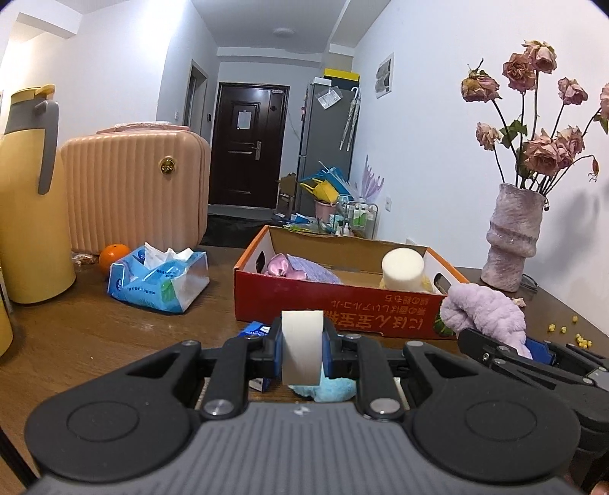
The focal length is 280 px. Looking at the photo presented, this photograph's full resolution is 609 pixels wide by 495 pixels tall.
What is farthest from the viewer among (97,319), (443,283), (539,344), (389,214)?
(389,214)

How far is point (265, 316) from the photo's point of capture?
0.35m

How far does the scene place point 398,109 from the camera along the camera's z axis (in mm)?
1741

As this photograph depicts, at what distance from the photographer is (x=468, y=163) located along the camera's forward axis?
1016 mm

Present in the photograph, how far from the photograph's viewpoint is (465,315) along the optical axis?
188mm

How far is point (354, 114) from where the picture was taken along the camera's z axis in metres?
2.77

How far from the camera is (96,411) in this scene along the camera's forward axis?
4.6 centimetres

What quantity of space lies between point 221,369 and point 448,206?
4.345ft

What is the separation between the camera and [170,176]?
418 mm

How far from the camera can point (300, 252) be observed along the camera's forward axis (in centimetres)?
55.6

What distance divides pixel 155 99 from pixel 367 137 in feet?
6.71

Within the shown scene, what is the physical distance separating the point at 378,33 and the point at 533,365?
9.868ft

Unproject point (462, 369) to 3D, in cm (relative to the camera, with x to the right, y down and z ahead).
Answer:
(5.0, 3.6, 7.4)

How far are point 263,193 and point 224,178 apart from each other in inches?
28.00

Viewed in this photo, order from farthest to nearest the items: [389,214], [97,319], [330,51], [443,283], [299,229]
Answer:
1. [330,51]
2. [299,229]
3. [389,214]
4. [443,283]
5. [97,319]

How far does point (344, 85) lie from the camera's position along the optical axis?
8.967 feet

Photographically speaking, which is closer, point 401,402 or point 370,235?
point 401,402

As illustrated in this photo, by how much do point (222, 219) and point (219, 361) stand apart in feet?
4.25

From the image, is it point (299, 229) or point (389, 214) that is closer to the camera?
point (389, 214)

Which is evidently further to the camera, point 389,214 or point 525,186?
point 389,214

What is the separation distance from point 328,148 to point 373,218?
123.0cm

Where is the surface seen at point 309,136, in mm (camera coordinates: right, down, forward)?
(68, -1255, 2845)

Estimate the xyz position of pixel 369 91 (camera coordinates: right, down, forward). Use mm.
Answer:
(642, -1566, 2376)
